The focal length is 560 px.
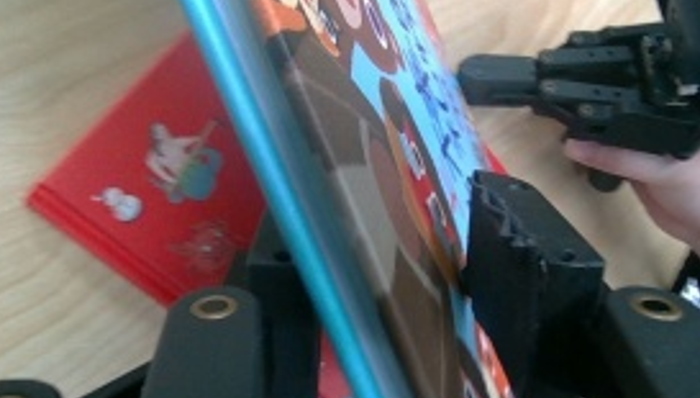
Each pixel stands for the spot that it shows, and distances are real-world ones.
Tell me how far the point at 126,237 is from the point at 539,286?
6.56 inches

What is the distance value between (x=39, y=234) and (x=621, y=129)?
273mm

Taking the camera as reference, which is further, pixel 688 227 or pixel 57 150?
pixel 688 227

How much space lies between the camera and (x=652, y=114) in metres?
0.280

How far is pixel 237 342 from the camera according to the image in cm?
6.7

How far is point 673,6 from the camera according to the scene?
0.263 m

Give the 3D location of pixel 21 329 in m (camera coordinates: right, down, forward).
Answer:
(-0.115, 0.046, 0.192)

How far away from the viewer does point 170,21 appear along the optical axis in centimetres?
23.2

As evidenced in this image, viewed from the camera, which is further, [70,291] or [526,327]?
[70,291]

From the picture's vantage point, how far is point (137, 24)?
224mm

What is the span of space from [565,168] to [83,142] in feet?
0.994

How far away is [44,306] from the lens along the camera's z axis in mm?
197

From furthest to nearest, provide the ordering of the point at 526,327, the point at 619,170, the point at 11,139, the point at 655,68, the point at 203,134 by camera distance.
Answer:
the point at 619,170 > the point at 655,68 > the point at 203,134 > the point at 11,139 > the point at 526,327

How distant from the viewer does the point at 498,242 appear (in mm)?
94

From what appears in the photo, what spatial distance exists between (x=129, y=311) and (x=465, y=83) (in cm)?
20.4

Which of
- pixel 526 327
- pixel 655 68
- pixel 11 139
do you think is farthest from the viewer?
pixel 655 68

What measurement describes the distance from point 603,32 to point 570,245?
0.269 metres

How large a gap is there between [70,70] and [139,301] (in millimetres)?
92

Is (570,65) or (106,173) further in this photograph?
(570,65)

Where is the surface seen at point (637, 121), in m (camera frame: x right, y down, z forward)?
(0.146, -0.039, 0.284)

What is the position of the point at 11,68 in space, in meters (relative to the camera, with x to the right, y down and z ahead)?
(-0.121, -0.047, 0.197)

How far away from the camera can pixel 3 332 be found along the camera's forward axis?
0.189 m

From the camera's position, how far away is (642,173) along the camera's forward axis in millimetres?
320
